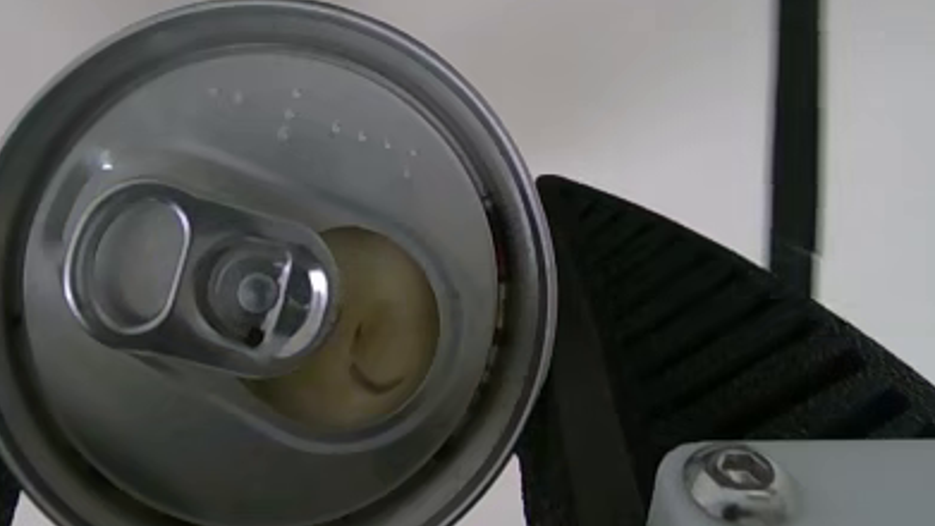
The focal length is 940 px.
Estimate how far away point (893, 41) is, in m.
0.345
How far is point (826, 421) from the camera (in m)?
0.075
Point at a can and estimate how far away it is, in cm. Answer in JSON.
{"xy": [257, 276], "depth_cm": 8.4}
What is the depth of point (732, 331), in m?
0.086
